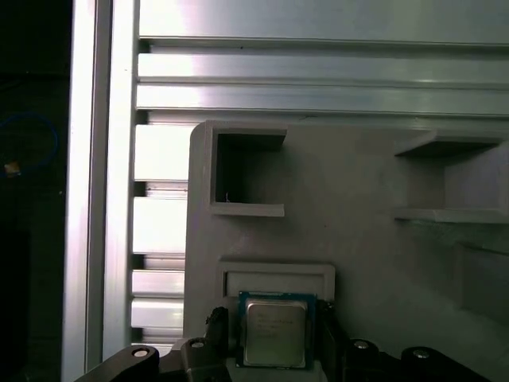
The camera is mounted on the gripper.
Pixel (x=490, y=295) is 2.9 cm above the table.
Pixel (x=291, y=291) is 1.8 cm above the table.
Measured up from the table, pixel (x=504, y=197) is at 4.6 cm.
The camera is 17.4 cm above the table.
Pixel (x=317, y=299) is 1.7 cm above the table.
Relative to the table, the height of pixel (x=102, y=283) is 0.0 cm.
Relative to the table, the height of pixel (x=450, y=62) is 0.0 cm.
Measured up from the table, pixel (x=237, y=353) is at 2.0 cm.
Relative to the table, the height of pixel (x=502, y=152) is 4.6 cm.
